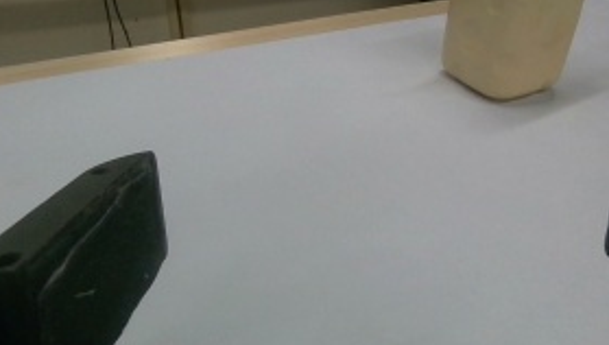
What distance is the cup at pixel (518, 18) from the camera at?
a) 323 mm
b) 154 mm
a
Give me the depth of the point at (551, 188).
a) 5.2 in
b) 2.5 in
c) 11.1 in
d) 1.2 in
c
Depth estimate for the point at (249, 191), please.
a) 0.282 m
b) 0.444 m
a
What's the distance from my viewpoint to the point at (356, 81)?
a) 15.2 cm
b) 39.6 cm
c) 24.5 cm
b
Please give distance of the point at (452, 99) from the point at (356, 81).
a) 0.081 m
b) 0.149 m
a
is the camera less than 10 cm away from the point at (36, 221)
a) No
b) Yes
b
